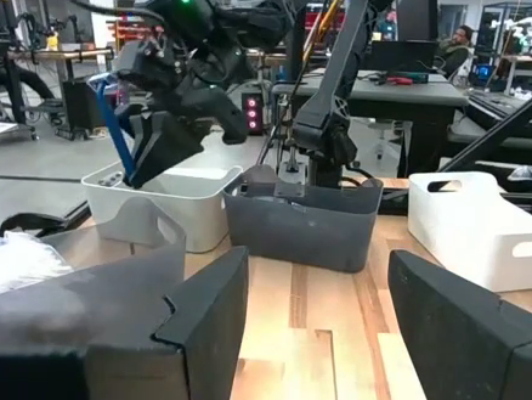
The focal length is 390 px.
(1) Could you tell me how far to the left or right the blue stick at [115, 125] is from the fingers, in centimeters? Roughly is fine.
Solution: left: 19 centimeters
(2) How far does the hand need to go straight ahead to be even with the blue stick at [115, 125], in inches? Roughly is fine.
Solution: 12 inches
